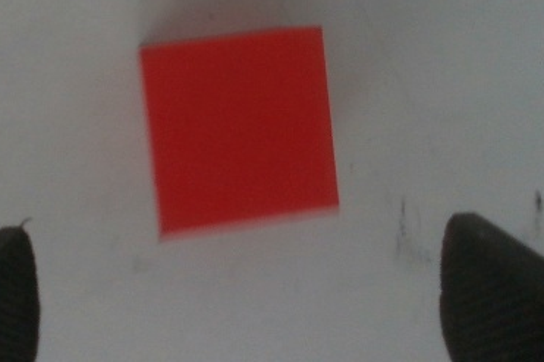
The red cube has a depth from the camera of 17.9 centimeters.
